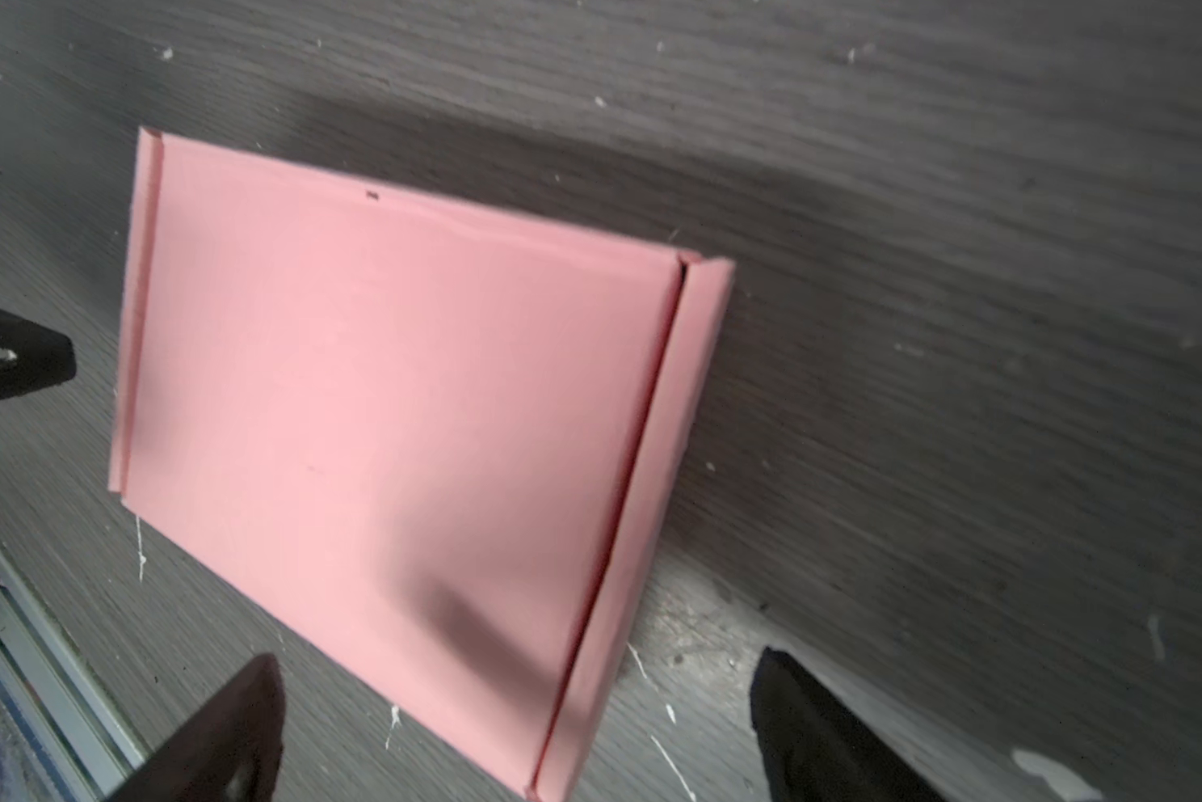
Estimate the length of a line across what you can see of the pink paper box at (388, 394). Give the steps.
Real size ≈ 10.0 cm
Edge pixels: (325, 652), (438, 197)
Size in pixels = √((438 − 325)² + (652 − 197)²) = 469 px
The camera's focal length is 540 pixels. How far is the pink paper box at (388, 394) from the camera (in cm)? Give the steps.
Distance from the camera = focal length × real size ÷ size in pixels = 540 × 10.0 ÷ 469 = 11.5 cm
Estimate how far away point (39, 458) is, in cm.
27.3
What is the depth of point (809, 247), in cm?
11.5
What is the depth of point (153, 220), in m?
0.149
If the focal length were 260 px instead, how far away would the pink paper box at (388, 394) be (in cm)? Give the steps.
Distance from the camera = focal length × real size ÷ size in pixels = 260 × 10.0 ÷ 469 = 5.5 cm
